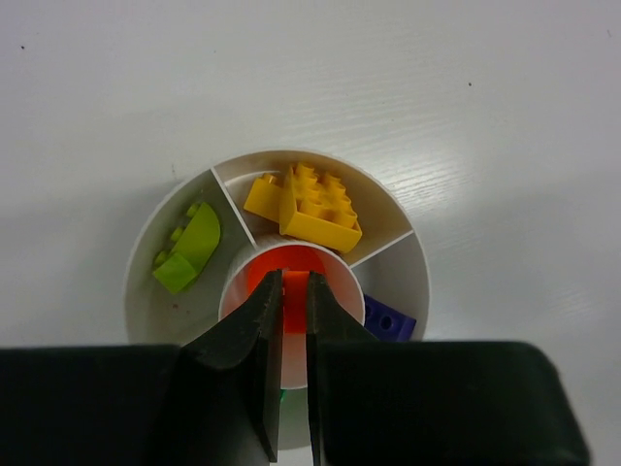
**Question:** Which one is farther, camera-wise: the spot at [6, 335] or the spot at [503, 279]?
a. the spot at [503, 279]
b. the spot at [6, 335]
**Answer:** a

**Question:** Tell me if the spot at [207, 41] is beyond 0.6 metres from the camera.
a. Yes
b. No
**Answer:** b

**Question:** Which of the spot at [388, 97] or the spot at [208, 271] is the shorter distance from the camera?
a. the spot at [208, 271]
b. the spot at [388, 97]
**Answer:** a

**Question:** The spot at [388, 97] from the spot at [6, 335], distance?
a. 0.618 metres
b. 0.310 metres
c. 0.156 metres
d. 0.078 metres
**Answer:** b

**Question:** distance camera the spot at [157, 195]
a. 0.259 metres
b. 0.137 metres
**Answer:** a

**Question:** Could you check if the spot at [150, 67] is closer to the camera than 0.1 metres?
a. No
b. Yes
**Answer:** a

